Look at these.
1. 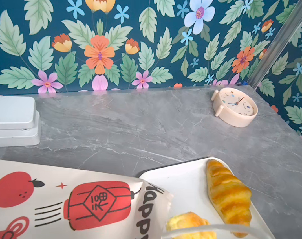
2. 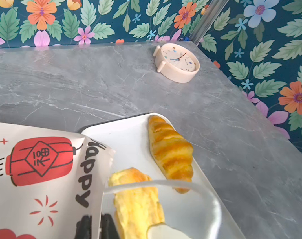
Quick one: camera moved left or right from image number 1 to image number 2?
Right
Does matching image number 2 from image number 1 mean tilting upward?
No
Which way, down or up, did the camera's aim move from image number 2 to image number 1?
Up
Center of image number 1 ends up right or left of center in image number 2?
Left
